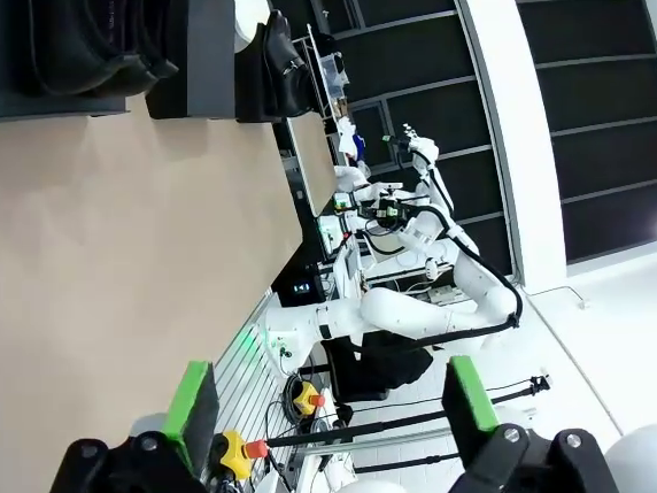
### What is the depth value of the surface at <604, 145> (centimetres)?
369.0 cm

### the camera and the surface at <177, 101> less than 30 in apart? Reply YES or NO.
YES

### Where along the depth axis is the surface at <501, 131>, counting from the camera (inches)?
155.5 in

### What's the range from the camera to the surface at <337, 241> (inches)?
93.4 in

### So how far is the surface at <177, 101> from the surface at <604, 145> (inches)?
178.9 in

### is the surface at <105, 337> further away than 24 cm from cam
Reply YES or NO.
YES

